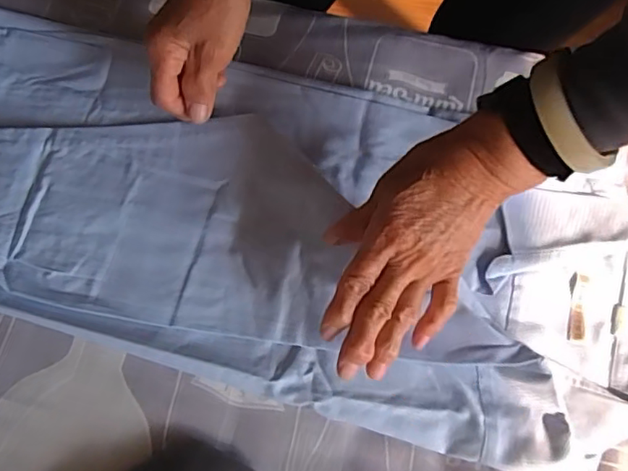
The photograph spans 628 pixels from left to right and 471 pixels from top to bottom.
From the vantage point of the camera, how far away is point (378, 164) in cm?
49.5

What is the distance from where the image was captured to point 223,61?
0.400 m

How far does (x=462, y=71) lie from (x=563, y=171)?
0.679 ft

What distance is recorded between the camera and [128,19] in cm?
51.8

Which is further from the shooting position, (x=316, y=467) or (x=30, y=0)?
(x=30, y=0)

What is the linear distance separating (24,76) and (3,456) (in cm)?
33.6

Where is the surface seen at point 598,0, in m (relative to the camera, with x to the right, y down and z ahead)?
(0.268, -0.229, 0.552)

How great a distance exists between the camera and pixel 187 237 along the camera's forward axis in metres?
0.451

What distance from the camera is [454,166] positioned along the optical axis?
1.212 feet

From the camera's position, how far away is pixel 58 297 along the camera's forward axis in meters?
0.427

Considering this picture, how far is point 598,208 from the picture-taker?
1.652 ft

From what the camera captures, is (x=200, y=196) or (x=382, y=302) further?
(x=200, y=196)

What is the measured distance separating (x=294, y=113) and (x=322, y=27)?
0.104m

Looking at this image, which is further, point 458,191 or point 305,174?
point 305,174

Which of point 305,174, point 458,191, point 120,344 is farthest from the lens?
point 305,174

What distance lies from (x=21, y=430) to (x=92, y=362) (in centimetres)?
7.0

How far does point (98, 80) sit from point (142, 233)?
166 mm

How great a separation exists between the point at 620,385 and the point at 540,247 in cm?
11.7

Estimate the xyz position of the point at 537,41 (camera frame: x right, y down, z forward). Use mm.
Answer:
(226, -204, 588)

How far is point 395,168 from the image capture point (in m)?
0.395

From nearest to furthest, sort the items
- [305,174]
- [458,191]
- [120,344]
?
[458,191]
[120,344]
[305,174]

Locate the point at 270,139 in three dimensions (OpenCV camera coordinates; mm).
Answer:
(-40, -86, 477)

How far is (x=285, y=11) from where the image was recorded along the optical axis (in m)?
0.548
